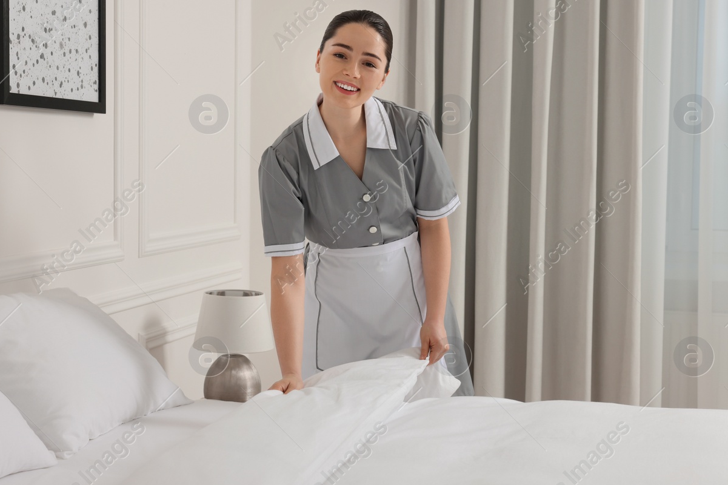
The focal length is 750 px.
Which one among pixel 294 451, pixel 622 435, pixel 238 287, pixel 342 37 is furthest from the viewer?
pixel 238 287

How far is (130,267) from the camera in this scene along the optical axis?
2113 millimetres

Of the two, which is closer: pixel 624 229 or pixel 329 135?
pixel 329 135

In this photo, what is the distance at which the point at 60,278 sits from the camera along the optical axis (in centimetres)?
183

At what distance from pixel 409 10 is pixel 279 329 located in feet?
5.98

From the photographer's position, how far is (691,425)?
4.79 feet

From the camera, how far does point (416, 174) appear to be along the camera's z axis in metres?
1.99

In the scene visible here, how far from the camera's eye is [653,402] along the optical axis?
9.85 ft

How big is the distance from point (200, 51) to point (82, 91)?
2.15ft

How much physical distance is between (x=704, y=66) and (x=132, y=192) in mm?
2157

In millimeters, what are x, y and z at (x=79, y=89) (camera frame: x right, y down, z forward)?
(-724, -388, 1864)

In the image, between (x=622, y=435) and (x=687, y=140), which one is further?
(x=687, y=140)

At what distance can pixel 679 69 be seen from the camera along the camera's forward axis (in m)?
2.94

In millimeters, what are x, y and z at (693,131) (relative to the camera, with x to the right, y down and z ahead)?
(1263, -429, 2928)

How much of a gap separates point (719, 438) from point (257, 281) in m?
1.88

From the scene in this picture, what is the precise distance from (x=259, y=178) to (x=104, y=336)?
0.57 m

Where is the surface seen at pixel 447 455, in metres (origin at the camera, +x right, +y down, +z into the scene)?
(0.14, 0.37, 1.32)

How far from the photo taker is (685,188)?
117 inches

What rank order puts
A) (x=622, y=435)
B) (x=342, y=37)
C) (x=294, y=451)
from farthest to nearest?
(x=342, y=37) > (x=622, y=435) > (x=294, y=451)

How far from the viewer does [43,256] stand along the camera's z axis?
178 centimetres

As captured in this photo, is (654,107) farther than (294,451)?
Yes

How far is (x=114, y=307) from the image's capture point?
2.02 meters

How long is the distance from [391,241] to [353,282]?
0.15m
